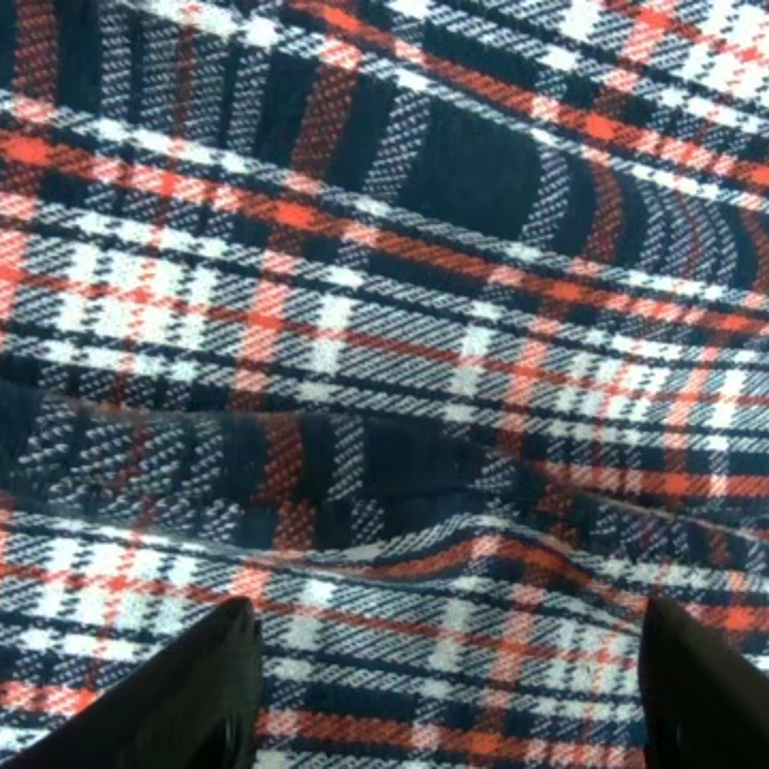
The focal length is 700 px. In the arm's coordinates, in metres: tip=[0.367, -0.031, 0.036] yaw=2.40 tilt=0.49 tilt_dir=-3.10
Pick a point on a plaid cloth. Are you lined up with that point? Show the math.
Plaid cloth: pixel (443, 321)
Going straight down, the gripper lands at: (393, 561)
Gap right in the image: about 0.012 m
Gap up in the image: about 0.041 m
Image right, in the arm's axes = (cos(yaw), sin(yaw)) = (cos(2.40), sin(2.40)) = (-0.737, 0.675)
Image up, in the arm's axes = (-sin(yaw), cos(yaw)) = (-0.675, -0.737)
Move = gap right * image right + gap up * image up = 0.012 * (-0.737, 0.675) + 0.041 * (-0.675, -0.737) = (-0.037, -0.022) m
Target = tip + move = (0.367, -0.031) + (-0.037, -0.022) = (0.330, -0.053) m
Distance to move = sqrt((-0.037)^2 + (-0.022)^2) = 0.043 m
Lined up (within 0.02 m)? 0.043 >= 0.02, so no
